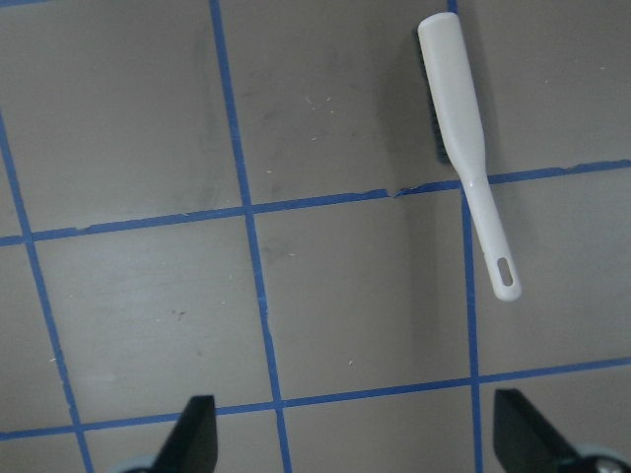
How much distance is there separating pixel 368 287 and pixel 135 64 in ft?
1.121

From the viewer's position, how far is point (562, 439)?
0.113m

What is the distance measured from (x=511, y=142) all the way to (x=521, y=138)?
0.011 metres

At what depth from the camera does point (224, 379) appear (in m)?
0.546

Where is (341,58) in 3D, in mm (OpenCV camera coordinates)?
(25, -183, 467)

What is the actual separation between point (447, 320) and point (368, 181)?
189mm

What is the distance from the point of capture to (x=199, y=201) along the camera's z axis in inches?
19.59

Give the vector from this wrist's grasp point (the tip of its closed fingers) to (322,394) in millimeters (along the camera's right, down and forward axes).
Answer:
(-5, 132, 393)

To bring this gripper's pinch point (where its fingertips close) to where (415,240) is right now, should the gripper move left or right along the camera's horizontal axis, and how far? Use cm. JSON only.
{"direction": "right", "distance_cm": 9.8}

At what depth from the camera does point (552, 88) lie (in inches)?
18.79

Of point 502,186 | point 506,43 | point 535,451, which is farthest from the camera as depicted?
point 502,186

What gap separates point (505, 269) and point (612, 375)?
259 millimetres

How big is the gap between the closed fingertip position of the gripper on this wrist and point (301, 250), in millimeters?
356

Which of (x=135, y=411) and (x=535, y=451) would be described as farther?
(x=135, y=411)

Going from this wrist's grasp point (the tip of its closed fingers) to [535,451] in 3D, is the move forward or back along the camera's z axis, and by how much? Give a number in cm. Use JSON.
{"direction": "back", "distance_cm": 4.4}

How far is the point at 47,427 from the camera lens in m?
0.556

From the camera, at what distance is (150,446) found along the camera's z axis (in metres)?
0.565

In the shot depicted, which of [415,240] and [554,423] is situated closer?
[415,240]

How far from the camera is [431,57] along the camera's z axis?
0.422 metres

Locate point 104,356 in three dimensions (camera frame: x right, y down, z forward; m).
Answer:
(-0.249, 0.139, 0.536)

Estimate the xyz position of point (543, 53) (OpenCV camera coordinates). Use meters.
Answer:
(0.233, -0.190, 0.469)

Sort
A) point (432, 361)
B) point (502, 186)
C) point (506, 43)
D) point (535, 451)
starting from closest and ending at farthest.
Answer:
point (535, 451)
point (506, 43)
point (502, 186)
point (432, 361)

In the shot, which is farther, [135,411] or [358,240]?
[135,411]

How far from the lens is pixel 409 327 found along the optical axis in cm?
53.6

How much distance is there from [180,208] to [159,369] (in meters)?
0.196

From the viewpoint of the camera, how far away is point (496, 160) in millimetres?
494

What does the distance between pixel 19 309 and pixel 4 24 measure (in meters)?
0.305
